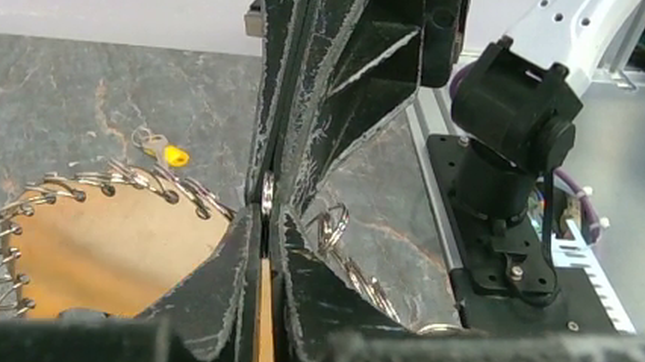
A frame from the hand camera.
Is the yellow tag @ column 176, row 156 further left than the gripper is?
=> Yes.
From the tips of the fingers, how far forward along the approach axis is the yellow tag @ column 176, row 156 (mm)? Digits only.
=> 264
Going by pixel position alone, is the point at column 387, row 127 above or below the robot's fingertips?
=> Above.
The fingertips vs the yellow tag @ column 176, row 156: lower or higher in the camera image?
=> Lower.
